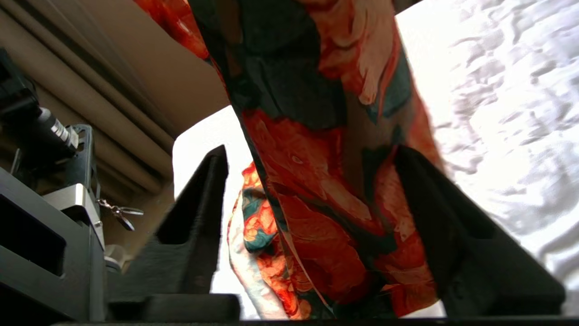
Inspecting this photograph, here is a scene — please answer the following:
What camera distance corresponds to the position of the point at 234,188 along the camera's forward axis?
72.2cm

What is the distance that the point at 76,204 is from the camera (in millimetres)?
512

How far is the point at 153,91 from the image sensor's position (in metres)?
1.488

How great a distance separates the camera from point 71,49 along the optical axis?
1.170m

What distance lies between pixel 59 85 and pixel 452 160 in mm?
1430

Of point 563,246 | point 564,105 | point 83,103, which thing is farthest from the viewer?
point 83,103

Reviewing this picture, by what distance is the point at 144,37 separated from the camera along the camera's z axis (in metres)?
1.327

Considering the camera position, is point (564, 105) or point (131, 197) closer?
point (564, 105)

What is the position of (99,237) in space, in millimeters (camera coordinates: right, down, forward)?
(-346, 130, 526)

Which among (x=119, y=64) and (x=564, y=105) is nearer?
(x=564, y=105)

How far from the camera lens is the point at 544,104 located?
0.577 meters

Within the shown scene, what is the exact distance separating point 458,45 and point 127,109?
4.619 ft

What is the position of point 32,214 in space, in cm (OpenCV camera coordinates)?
(-34.0, 6.5, 38.2)

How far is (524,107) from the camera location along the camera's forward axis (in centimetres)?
58.8

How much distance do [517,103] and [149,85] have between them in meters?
1.486

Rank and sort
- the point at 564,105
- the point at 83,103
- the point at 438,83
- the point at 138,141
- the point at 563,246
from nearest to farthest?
the point at 563,246 < the point at 564,105 < the point at 438,83 < the point at 83,103 < the point at 138,141

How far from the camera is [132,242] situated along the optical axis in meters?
1.573

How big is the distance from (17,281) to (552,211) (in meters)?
0.740

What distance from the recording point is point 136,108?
1457 millimetres

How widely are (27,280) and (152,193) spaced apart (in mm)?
1517

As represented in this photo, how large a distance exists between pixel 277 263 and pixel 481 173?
42.6cm

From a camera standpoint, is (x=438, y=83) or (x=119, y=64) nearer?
(x=438, y=83)

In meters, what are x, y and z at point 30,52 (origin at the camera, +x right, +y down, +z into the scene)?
(-0.976, -0.424, 1.092)
